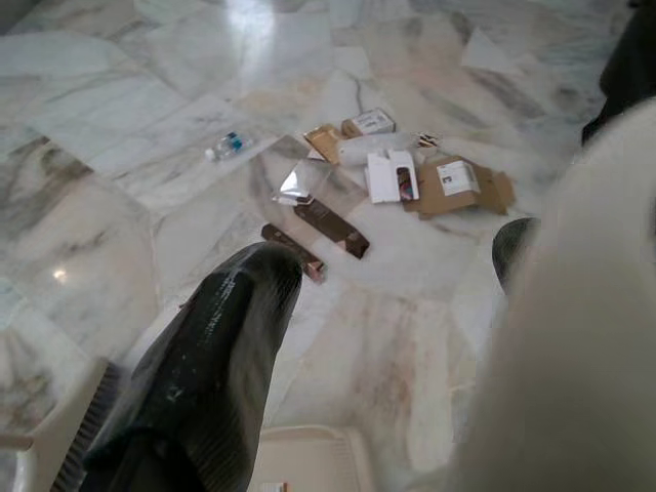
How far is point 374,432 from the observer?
29.34 inches

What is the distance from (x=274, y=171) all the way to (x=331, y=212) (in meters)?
0.220

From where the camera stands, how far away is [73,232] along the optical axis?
970 millimetres

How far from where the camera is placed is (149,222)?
3.233 feet

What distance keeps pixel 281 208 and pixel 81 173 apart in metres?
0.539

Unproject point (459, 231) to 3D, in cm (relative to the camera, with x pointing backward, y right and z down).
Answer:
(-98.2, 30.7, -3.0)

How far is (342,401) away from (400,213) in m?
0.459

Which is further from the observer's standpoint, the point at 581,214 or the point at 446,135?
the point at 446,135

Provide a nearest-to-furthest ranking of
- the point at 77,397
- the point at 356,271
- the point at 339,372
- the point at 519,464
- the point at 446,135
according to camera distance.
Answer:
1. the point at 519,464
2. the point at 77,397
3. the point at 339,372
4. the point at 356,271
5. the point at 446,135

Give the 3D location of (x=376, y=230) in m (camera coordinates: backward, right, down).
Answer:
(-0.979, 0.111, -0.032)

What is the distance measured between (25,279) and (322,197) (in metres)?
0.689

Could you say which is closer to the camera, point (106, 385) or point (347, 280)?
point (106, 385)

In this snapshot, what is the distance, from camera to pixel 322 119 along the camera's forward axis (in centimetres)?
119.0

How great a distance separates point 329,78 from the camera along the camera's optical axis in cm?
129.9

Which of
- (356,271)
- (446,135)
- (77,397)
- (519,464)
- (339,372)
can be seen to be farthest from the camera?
(446,135)

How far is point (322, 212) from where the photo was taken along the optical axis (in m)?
0.966

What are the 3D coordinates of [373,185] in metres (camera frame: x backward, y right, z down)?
(-1.000, 0.106, -0.141)

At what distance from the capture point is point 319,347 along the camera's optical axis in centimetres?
82.4

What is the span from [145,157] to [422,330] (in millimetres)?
834

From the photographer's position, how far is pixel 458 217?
3.290 feet

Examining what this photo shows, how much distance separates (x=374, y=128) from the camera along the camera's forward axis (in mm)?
1112

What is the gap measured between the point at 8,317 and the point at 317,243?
0.664 metres

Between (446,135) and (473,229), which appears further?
(446,135)
